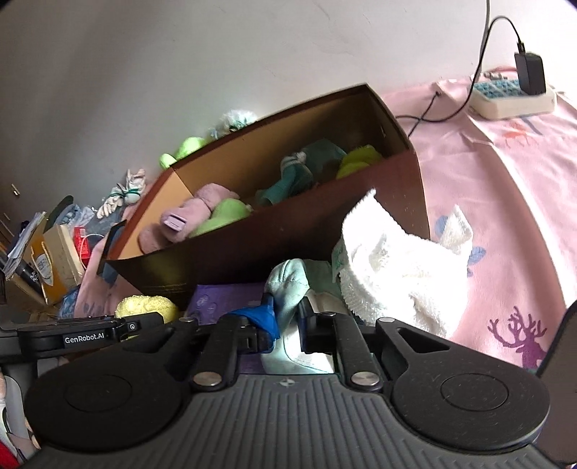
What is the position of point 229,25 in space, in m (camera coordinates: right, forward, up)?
(-0.127, 0.442, 0.454)

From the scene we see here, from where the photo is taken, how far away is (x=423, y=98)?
16.91 inches

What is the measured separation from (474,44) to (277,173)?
1.776ft

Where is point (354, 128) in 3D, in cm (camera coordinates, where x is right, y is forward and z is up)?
(8.8, 33.4, 14.2)

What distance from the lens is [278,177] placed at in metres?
0.40

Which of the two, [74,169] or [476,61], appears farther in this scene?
[74,169]

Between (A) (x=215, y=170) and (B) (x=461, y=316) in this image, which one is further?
(A) (x=215, y=170)

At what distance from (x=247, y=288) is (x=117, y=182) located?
864mm

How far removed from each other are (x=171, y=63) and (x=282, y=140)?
42.6 centimetres

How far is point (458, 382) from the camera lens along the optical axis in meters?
0.05

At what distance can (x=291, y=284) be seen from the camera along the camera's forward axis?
0.13 metres

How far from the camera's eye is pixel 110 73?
522 millimetres

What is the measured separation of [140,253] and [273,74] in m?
0.46

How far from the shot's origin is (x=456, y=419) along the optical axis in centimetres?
3.7

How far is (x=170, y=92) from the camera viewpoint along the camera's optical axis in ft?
1.87

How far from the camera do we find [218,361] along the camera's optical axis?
63 millimetres

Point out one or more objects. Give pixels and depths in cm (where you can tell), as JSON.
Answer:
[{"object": "power strip", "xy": [512, 97]}, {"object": "box", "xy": [252, 249], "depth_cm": 19.4}, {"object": "white towel", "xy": [397, 267], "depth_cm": 15.2}]

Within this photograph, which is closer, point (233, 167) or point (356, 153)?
point (356, 153)
